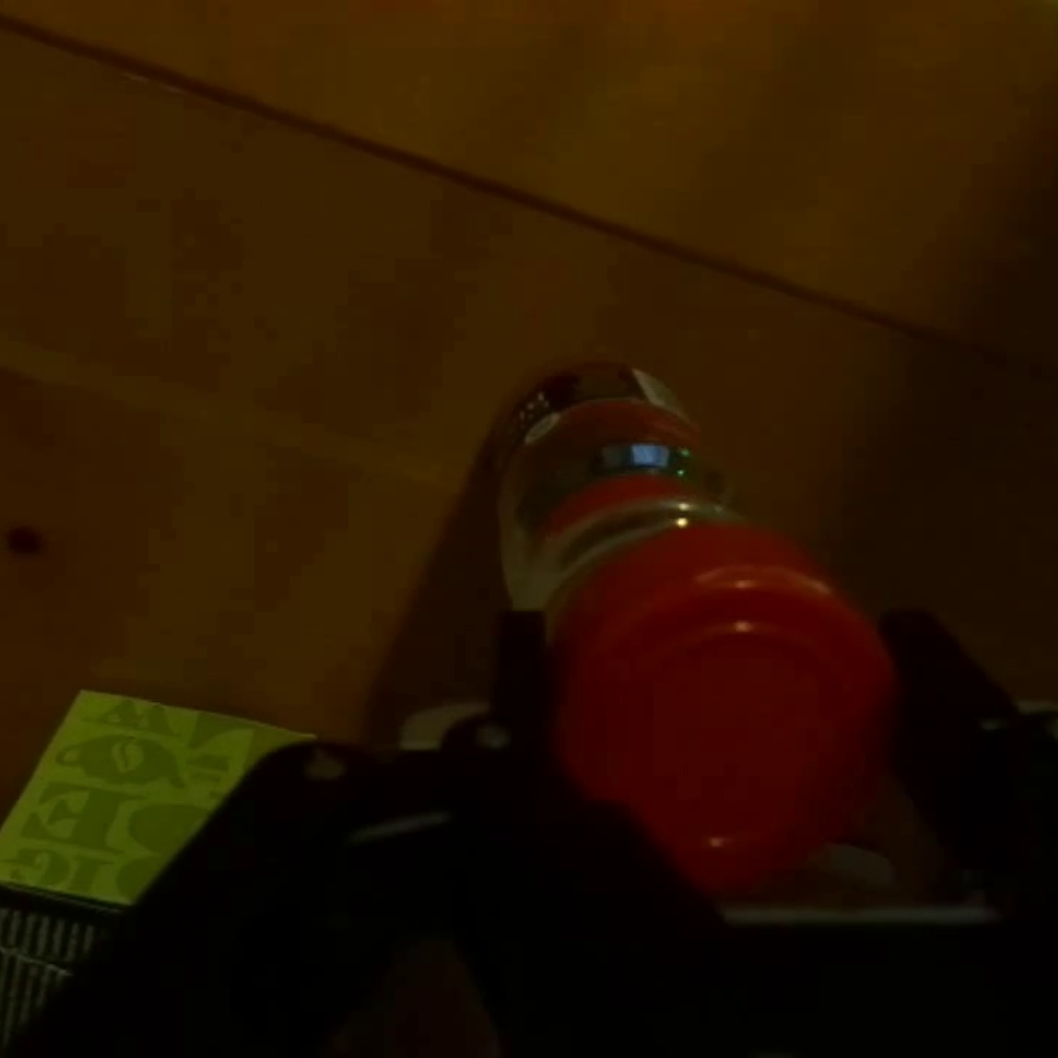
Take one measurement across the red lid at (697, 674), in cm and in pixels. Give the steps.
Actual size ≈ 5.3 cm
Edges: (594, 571), (849, 826)
Size in pixels = √((849 − 594)² + (826 − 571)²) = 361 px
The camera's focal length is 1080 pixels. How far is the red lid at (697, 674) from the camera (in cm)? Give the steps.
Distance from the camera = focal length × actual size ÷ size in pixels = 1080 × 5.3 ÷ 361 = 15.9 cm
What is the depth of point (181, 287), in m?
0.267
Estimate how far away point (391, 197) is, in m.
0.262
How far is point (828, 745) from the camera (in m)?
0.155
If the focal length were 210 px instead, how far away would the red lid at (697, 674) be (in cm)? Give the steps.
Distance from the camera = focal length × actual size ÷ size in pixels = 210 × 5.3 ÷ 361 = 3.1 cm
